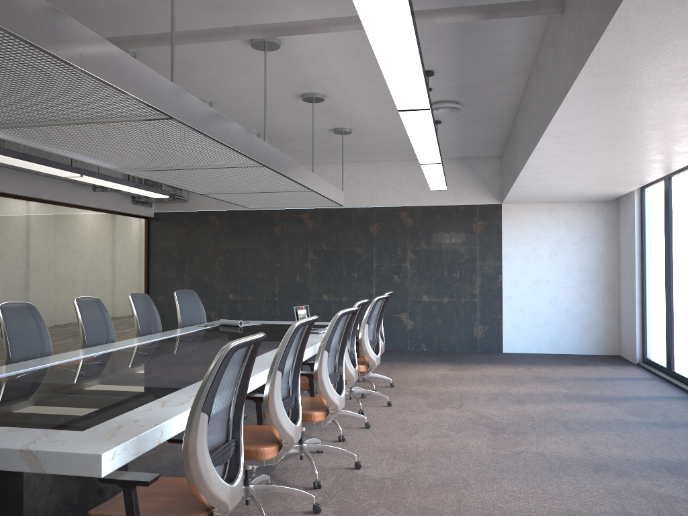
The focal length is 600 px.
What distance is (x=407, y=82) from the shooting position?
3256mm

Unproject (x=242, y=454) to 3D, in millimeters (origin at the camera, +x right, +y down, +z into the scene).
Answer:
(-446, 861, 2611)

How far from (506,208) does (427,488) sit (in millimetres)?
7092

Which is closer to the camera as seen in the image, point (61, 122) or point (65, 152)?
point (61, 122)

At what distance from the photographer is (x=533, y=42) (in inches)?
199

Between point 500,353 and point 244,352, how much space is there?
8.18 meters

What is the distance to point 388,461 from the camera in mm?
4432

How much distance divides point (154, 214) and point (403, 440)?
8.07 m

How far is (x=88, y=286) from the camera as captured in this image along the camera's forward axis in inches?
381

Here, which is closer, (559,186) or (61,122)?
(61,122)

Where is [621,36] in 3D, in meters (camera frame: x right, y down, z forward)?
(1.33, -1.06, 2.85)

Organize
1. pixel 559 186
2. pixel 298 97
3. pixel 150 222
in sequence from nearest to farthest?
pixel 298 97 → pixel 559 186 → pixel 150 222

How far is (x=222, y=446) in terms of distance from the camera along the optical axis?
2451 mm

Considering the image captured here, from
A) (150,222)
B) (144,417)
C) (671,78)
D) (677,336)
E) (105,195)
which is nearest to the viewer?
(144,417)

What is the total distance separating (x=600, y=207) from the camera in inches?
390

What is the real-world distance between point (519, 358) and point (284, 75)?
5.99 metres

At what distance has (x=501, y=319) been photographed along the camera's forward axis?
10.2 m

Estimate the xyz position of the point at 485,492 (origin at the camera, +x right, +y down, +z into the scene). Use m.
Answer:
(0.91, 1.50, 3.82)

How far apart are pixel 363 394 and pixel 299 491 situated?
314 cm

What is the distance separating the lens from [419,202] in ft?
34.4

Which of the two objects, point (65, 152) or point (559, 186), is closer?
point (65, 152)

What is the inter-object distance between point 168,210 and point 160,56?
637 centimetres

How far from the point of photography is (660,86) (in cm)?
363
